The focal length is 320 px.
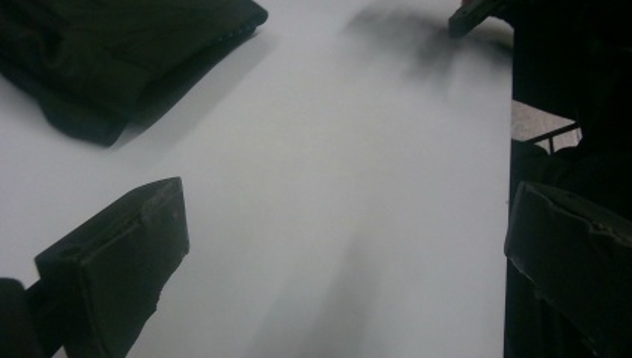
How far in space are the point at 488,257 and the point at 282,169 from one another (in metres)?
0.135

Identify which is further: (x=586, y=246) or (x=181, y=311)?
(x=181, y=311)

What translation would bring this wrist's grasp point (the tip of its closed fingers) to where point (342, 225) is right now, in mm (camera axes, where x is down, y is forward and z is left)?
(19, 72, -5)

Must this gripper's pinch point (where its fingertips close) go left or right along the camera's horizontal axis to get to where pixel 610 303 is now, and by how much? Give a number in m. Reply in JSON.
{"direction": "right", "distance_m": 0.046}

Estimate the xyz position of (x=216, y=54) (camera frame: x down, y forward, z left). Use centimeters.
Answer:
(-9.9, 25.6, 7.9)

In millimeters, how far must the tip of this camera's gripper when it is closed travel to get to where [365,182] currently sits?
99

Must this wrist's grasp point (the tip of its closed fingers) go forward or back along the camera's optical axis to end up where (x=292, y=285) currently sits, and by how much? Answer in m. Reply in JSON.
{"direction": "forward", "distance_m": 0.045}

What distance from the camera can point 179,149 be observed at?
19.4 centimetres

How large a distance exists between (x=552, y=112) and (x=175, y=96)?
1.462 m

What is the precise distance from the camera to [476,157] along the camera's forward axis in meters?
0.249

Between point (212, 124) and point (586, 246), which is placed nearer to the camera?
point (586, 246)

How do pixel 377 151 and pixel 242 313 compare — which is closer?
pixel 242 313

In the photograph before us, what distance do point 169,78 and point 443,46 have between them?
288 millimetres

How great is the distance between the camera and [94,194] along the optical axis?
165mm

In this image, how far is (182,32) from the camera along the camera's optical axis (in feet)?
0.698

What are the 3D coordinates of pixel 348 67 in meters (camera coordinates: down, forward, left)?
(-0.100, 0.290, -0.028)

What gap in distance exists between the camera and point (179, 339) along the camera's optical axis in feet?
0.439

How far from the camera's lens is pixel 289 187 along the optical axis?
0.194 metres

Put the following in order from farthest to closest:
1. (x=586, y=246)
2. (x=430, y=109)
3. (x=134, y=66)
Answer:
(x=430, y=109) → (x=134, y=66) → (x=586, y=246)

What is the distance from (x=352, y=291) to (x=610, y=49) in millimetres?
391

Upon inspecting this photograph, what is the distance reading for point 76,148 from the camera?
179 mm

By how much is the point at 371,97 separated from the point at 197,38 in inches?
5.49

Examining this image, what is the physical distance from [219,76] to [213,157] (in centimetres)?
8.1

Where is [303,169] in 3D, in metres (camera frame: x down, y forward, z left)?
(-0.006, 0.205, 0.008)

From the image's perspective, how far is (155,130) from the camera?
0.652 feet

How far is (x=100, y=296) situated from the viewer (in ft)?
0.188

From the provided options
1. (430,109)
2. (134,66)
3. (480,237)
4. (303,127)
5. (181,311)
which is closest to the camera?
(181,311)
